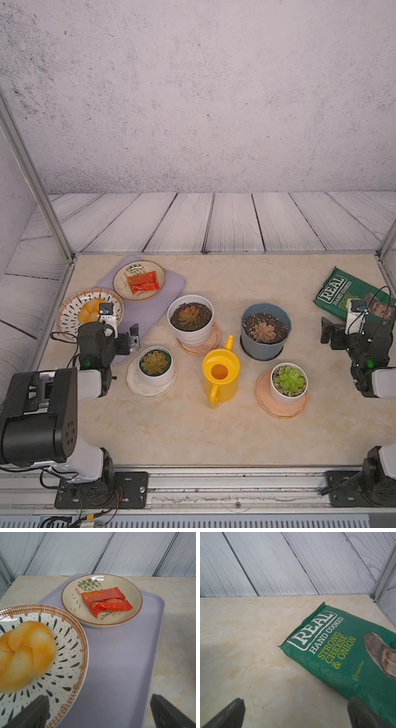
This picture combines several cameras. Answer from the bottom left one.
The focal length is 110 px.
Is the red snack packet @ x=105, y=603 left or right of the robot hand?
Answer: right
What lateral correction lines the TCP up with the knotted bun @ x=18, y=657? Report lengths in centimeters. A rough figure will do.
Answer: 10 to the left
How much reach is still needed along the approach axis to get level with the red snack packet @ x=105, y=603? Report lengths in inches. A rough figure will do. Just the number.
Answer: 7
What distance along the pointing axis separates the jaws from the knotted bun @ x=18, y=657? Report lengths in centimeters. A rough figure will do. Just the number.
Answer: 5
